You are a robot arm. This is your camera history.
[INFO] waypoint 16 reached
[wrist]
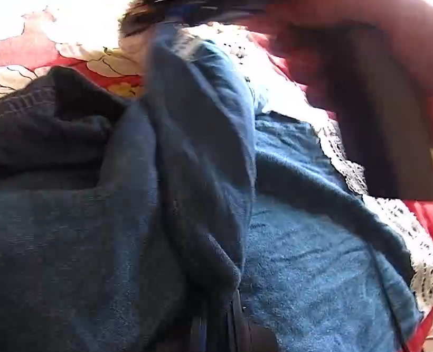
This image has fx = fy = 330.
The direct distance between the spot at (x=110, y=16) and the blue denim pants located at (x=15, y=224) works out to 248 mm.
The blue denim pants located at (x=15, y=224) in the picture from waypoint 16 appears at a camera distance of 90 mm.
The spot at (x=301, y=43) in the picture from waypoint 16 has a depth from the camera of 136 mm.
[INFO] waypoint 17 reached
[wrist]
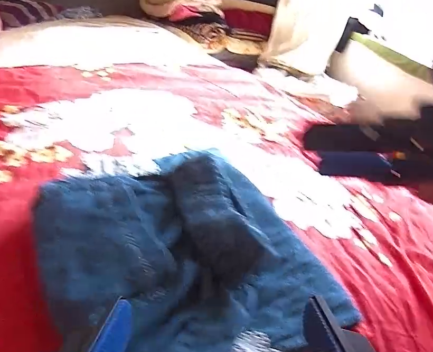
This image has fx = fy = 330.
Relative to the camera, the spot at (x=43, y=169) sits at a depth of 302 mm.
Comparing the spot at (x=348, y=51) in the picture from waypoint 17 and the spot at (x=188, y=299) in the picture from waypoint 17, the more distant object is the spot at (x=348, y=51) in the picture from waypoint 17.
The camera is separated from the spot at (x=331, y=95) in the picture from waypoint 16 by 132 mm.
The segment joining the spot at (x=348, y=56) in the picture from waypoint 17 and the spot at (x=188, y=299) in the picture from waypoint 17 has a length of 2065 mm.
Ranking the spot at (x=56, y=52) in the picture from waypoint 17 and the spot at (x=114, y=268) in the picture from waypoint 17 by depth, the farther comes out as the spot at (x=56, y=52) in the picture from waypoint 17.
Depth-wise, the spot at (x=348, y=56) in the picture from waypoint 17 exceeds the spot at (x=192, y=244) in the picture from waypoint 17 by 1664 mm.
